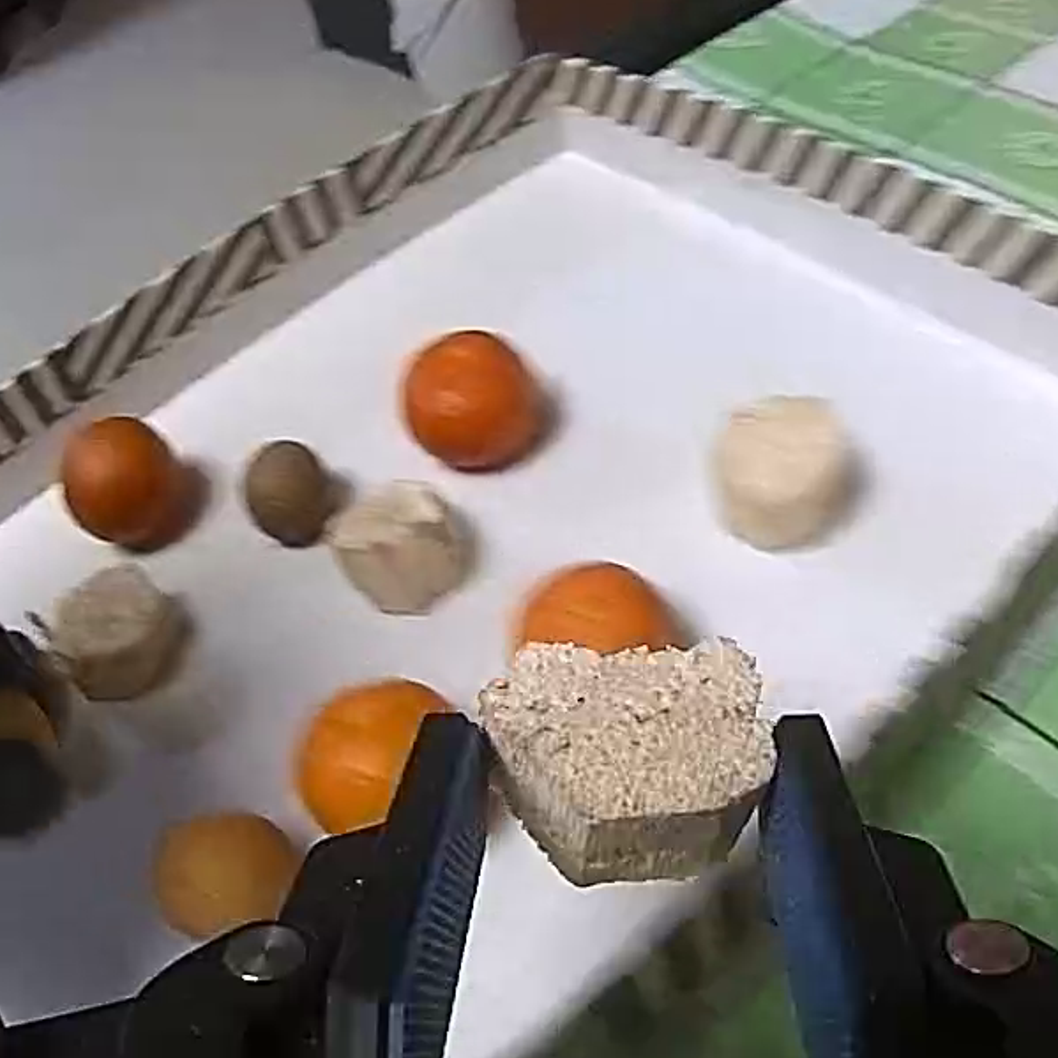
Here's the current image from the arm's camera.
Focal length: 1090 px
Q: Where the small brown round fruit @ column 218, row 866 currently is, that's where the tan crumbly block @ column 631, row 762 should go; what's the move in the camera's left/right, up/down and forward/back directions? Give it in cm.
A: left: 7.0; down: 3.9; forward: 6.2
Q: For the tan crumbly block @ column 631, row 762, the stationary target, which direction must the orange @ column 355, row 746 be moved horizontally in the image?
A: right
Q: Check this for me: is the tan crumbly block @ column 631, row 762 wider than 1.8 centimetres? (yes/no)
A: Yes
Q: Imagine the robot picked up the tan crumbly block @ column 631, row 762 and placed it at the orange @ column 355, row 746. Would it have moved the object closer to the camera or farther from the camera?
A: farther
